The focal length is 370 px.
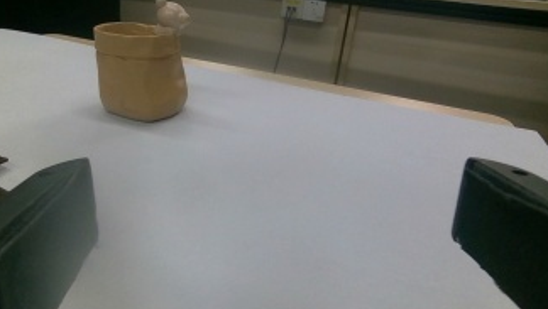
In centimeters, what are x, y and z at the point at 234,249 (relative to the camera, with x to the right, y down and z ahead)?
(-2.3, 5.2, 20.4)

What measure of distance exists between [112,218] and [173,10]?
0.641 feet

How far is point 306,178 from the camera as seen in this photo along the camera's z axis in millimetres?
275

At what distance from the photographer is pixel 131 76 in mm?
310

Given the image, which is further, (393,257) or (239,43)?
(239,43)

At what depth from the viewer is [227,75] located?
47.2cm

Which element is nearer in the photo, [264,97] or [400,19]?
[264,97]

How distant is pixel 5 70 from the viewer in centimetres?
41.8

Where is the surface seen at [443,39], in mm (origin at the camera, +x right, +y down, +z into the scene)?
(604, -413, 1359)

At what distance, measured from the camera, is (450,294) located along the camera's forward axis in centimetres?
19.5

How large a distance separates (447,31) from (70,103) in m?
1.343

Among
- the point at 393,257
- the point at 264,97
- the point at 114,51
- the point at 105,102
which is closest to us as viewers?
the point at 393,257

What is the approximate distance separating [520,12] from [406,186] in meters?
1.191

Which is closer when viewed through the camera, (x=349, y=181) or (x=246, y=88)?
(x=349, y=181)

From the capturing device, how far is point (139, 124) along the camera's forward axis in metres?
0.325

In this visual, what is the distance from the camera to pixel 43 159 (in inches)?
10.22

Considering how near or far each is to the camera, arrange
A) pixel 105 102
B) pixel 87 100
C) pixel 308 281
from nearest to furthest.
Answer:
pixel 308 281, pixel 105 102, pixel 87 100

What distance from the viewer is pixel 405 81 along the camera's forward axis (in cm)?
146.9

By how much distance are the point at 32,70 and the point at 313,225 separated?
0.406 metres

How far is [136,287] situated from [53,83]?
12.59 inches

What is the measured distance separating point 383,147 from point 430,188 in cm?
6.3

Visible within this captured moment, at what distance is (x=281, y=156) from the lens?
0.302 m

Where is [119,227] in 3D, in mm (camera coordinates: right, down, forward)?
(-90, 42, 208)
